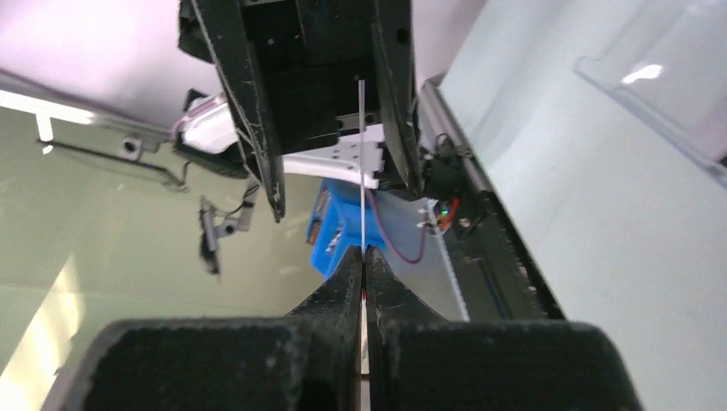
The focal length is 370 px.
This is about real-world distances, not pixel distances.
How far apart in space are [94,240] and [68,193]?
22.5cm

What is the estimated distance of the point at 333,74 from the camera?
0.708ft

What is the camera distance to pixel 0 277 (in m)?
1.379

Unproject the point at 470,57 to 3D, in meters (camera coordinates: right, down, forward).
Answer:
(0.191, -0.275, 0.674)

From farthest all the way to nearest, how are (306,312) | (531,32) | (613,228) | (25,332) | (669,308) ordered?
(25,332), (531,32), (613,228), (669,308), (306,312)

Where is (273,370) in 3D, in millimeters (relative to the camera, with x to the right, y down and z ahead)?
(-8, 14, 31)

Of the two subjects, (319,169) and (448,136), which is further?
(448,136)

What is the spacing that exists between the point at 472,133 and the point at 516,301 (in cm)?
29.3

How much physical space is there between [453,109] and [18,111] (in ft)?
3.432

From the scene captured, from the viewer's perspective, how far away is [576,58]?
0.444 m

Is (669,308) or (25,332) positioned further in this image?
(25,332)

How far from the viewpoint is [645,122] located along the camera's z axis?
35.1 centimetres

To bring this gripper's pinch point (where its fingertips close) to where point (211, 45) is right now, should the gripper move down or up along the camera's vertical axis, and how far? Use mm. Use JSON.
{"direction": "up", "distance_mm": 95}

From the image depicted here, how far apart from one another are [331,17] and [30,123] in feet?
3.795

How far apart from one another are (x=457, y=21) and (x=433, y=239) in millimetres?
440

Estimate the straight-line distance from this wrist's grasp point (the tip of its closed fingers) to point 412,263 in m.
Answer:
0.562

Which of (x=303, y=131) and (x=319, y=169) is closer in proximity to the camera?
(x=303, y=131)

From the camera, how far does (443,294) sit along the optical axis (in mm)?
594

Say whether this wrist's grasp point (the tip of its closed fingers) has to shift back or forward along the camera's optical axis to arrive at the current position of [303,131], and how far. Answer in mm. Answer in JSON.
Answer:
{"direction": "forward", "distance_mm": 78}

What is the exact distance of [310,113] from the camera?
0.223m

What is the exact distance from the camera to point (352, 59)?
0.213 m

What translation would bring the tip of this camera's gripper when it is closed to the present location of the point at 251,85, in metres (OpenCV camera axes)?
(-0.055, -0.076, 0.028)

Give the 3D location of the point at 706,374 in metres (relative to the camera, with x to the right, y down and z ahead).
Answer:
(0.253, 0.125, 0.272)

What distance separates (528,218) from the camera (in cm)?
46.4

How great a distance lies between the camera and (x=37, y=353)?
5.393 feet

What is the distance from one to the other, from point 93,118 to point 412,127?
867 millimetres

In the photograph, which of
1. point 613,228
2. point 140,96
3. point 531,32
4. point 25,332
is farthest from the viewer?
point 25,332
